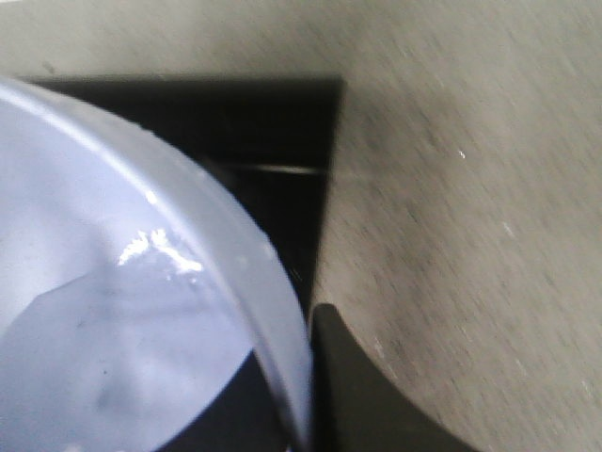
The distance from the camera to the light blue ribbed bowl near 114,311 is 15.1 centimetres.
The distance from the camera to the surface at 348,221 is 35.4 centimetres.
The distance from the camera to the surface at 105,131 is 8.2 centimetres.
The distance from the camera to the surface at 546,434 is 27.7 centimetres.
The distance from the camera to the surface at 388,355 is 32.2 centimetres.
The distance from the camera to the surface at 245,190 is 38.7 centimetres.
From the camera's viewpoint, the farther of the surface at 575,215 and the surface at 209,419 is the surface at 575,215.
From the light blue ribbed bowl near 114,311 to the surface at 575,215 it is 28.1 centimetres.
